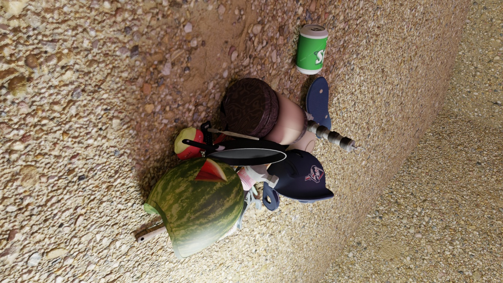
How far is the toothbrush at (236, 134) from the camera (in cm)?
93.4
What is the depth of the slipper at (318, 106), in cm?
138.3
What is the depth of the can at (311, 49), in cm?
114.2
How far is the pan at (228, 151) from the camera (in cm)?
95.0
